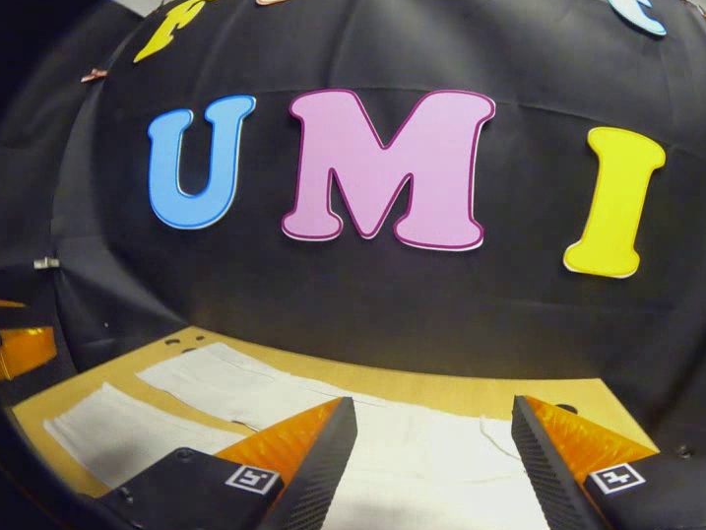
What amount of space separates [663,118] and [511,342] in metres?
0.603

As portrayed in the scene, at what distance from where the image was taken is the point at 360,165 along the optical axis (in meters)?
0.497

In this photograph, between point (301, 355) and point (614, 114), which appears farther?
point (301, 355)

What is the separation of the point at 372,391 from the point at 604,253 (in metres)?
0.508

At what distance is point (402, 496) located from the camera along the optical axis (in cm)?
27.6

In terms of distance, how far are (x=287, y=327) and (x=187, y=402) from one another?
290mm

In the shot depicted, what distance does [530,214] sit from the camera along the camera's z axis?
0.445 meters

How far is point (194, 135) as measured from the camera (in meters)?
0.580

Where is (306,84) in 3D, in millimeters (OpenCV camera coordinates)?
(-108, -368, 489)

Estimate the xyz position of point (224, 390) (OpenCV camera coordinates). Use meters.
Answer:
(-0.241, 0.243, 0.489)

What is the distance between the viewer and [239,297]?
0.670 m

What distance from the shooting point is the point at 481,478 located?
29.7cm

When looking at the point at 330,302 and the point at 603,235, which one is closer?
the point at 603,235

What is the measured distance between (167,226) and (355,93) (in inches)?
20.75

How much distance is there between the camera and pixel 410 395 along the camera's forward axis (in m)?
0.523

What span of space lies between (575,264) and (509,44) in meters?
0.468

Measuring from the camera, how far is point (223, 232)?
24.35 inches

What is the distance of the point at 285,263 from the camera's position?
0.601m

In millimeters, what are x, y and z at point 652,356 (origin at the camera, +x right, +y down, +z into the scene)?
(647, 243, 437)

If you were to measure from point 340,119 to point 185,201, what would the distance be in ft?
1.274

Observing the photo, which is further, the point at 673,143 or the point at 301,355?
the point at 301,355
